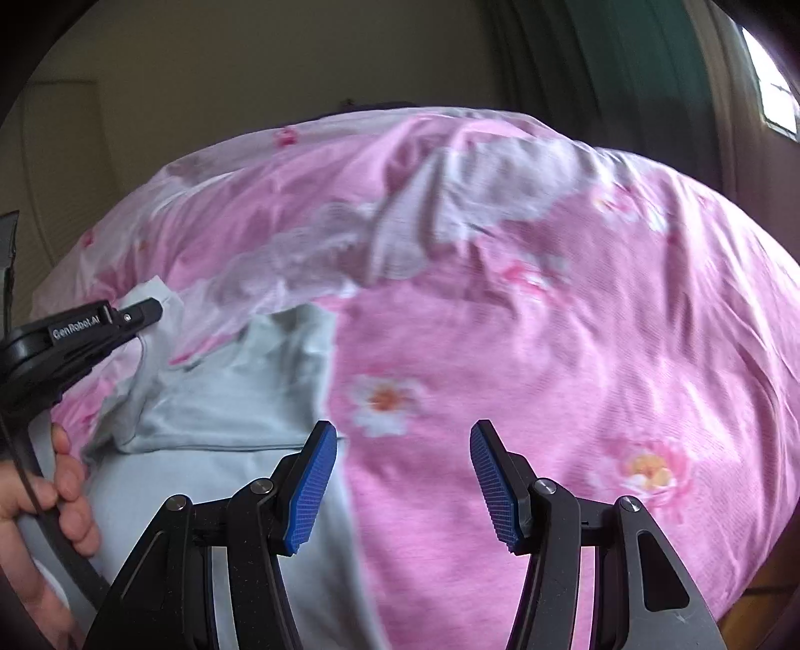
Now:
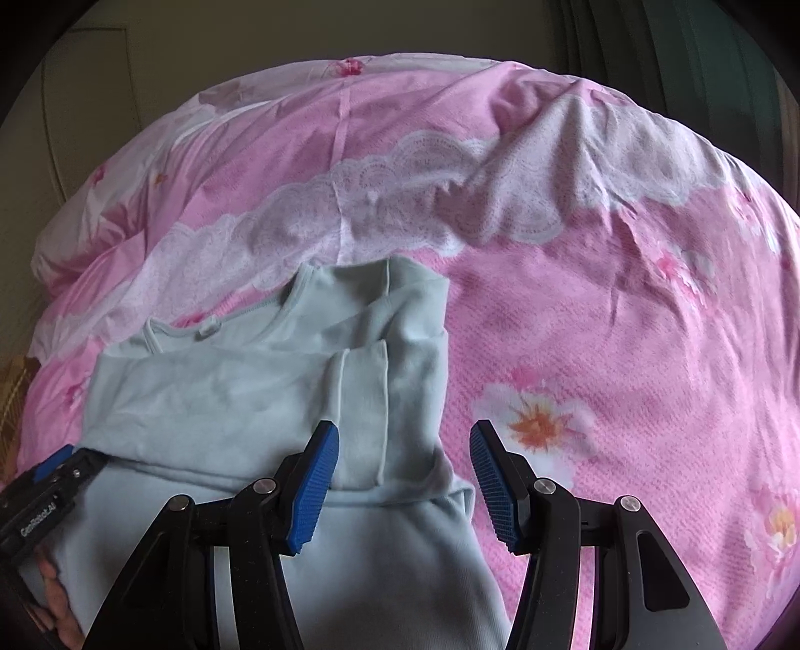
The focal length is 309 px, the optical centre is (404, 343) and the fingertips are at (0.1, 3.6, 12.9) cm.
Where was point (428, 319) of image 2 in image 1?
[320, 340]
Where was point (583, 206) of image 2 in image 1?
[441, 242]
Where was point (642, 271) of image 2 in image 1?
[483, 282]
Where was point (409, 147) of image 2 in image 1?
[320, 218]
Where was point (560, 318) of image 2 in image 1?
[408, 328]
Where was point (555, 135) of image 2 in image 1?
[424, 188]
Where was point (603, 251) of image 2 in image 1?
[455, 273]
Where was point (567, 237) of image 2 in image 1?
[429, 268]
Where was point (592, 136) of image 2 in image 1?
[453, 182]
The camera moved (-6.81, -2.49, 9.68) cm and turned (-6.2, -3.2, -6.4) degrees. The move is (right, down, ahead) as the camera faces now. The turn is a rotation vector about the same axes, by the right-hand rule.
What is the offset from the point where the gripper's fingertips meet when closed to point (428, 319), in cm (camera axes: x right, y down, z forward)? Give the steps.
Same point in image 1: (320, 340)
Lens distortion: small
Without the rotation = (320, 340) rotated by (6.2, 3.2, 6.4) degrees = (340, 298)
Shift in x = 340 - 428 = -88 px
Pixels from centre = 340 - 404 = -64 px
Depth = (focal length * move right - pixels from centre * move ahead) / shift = (309 * (-6.81) - (-64) * 9.68) / (-88) = (-2104.29 - (-619.52)) / (-88) = -1484.77 / (-88) = 16.9 cm
Right of the camera = (x - centre x) * depth / focal length = (428 - 404) * 16.9 / 309 = 1.3 cm
Down from the camera = (y - centre y) * depth / focal length = (319 - 343) * 16.9 / 309 = -1.3 cm
From the fingertips = (right, down, depth) - fingertips = (1.3, -1.3, 16.9) - (0.1, 3.6, 12.9) = (1.2, -4.9, 4.0) cm
Between the fingers? no
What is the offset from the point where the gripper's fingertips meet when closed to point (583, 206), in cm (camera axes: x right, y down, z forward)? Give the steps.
Same point in image 1: (441, 242)
Lens distortion: too large to triangulate
Depth by eye ~ 18.9 cm
Right of the camera ~ 13.6 cm
Down from the camera ~ -10.5 cm
From the fingertips = (right, down, depth) - fingertips = (13.6, -10.5, 18.9) - (0.1, 3.6, 12.9) = (13.5, -14.1, 6.0) cm
Between the fingers? no
